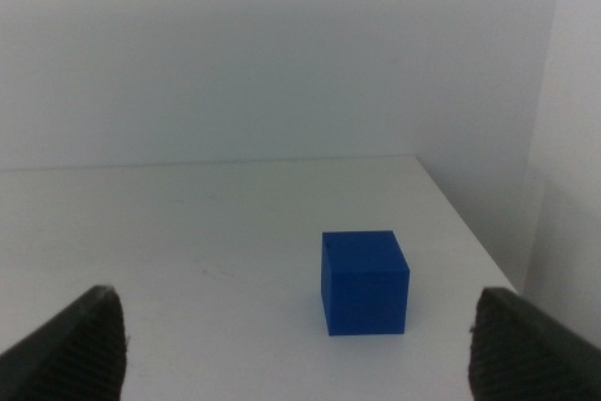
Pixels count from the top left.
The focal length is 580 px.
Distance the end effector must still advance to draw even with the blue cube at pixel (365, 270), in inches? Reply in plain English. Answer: Counting only the direction the gripper points, the blue cube at pixel (365, 270) is ahead of the jaw tips by 8.6 inches.
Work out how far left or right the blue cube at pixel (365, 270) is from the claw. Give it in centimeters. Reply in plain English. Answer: The sideways correction needed to align the end effector with the blue cube at pixel (365, 270) is 5.4 centimeters right.
